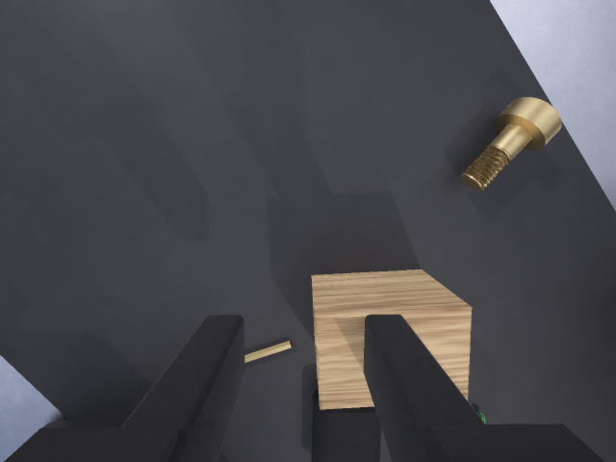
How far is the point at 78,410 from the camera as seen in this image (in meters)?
0.165

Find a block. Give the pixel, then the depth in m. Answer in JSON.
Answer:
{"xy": [383, 296], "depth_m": 0.121}

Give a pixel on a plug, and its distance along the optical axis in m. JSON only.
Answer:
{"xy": [345, 434], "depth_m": 0.148}

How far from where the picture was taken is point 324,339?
108 millimetres

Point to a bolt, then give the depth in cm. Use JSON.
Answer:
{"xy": [518, 132], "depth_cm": 12.7}

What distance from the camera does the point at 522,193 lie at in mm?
149

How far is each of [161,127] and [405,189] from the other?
4.75 inches

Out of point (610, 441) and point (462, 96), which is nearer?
point (462, 96)

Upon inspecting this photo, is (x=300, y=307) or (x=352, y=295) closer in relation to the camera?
(x=352, y=295)

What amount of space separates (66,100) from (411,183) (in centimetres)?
16.7

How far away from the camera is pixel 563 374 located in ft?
0.544

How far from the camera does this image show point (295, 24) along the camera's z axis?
0.134 metres

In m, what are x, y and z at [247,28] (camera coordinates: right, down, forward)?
(-0.027, -0.091, 0.134)

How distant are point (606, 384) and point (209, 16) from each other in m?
0.280

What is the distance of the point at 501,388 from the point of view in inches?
6.56

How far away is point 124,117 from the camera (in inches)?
5.50

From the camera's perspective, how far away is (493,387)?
0.166 metres

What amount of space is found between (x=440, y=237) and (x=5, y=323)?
229 millimetres

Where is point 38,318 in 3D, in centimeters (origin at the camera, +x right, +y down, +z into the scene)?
(-14.0, 4.5, 15.5)
